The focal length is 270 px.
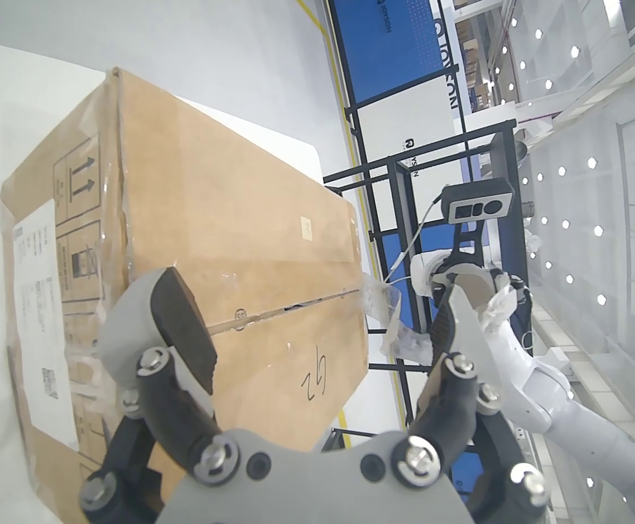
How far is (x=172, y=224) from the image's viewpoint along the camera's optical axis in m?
0.127

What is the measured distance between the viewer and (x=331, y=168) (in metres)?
2.399

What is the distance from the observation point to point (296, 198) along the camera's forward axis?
242 millimetres

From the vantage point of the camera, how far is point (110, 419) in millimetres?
106

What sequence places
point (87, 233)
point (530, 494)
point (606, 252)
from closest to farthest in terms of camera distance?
1. point (530, 494)
2. point (87, 233)
3. point (606, 252)

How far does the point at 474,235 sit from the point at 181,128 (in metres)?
0.313

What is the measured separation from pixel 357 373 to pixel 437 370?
27.3 cm

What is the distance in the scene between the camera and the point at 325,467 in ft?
0.173

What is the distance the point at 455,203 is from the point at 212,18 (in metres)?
1.644

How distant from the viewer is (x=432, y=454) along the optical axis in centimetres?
5.3

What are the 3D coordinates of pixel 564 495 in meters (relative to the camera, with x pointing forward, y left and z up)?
(3.087, -3.409, -3.188)

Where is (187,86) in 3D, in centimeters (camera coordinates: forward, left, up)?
(110.8, 53.8, 72.5)

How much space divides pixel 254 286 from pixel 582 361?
6.019 m

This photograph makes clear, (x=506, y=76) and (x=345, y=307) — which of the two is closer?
(x=345, y=307)

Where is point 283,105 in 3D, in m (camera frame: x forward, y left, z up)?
(1.793, 0.226, 1.032)

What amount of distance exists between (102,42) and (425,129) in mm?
2581

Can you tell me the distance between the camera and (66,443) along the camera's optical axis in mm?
128

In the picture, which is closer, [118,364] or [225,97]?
[118,364]

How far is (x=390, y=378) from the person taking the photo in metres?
2.984

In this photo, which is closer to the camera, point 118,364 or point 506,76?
point 118,364

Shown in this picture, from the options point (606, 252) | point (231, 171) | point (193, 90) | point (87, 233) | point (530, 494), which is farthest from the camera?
point (606, 252)

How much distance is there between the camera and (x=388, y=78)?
8.784ft

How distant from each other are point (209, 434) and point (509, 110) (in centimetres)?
545.4
